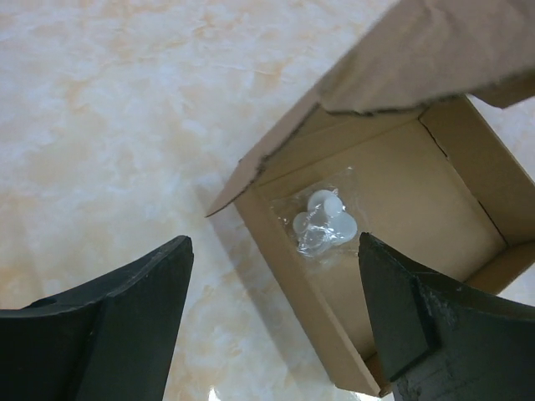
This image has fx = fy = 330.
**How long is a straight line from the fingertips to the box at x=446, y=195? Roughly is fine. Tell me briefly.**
The separation between the fingertips and the box at x=446, y=195 measures 29 centimetres.

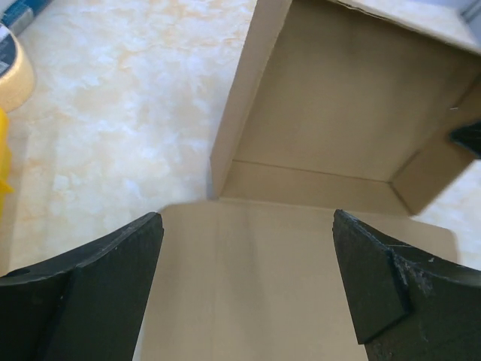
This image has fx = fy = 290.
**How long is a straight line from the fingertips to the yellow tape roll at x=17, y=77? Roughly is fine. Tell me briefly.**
The separation between the fingertips and the yellow tape roll at x=17, y=77 measures 29 centimetres.

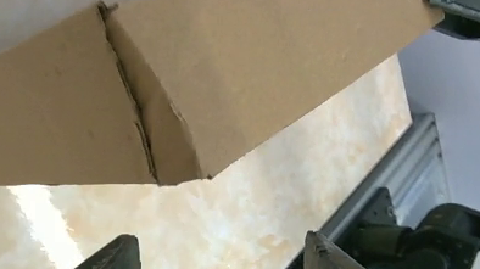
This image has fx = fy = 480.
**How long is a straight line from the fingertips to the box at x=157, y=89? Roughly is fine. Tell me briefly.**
The separation between the fingertips and the box at x=157, y=89 measures 5 centimetres.

